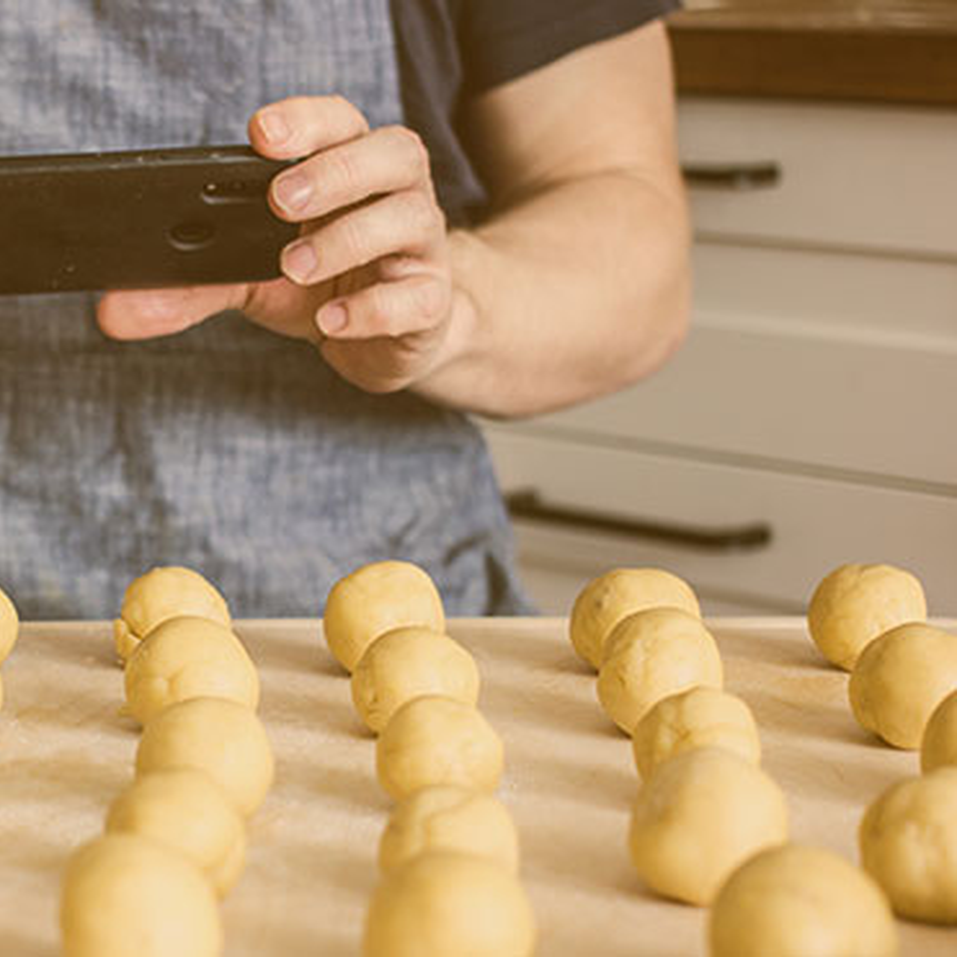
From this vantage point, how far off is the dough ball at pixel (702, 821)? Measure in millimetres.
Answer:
around 769 millimetres
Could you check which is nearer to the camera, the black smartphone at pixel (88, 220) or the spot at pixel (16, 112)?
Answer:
the black smartphone at pixel (88, 220)
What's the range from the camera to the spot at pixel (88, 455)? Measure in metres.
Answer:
around 1.171 metres
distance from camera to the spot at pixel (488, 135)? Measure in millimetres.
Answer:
around 1249 millimetres
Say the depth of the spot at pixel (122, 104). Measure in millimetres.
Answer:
around 1161 millimetres
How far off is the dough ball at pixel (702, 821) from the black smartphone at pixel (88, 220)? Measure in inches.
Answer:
around 12.6 inches
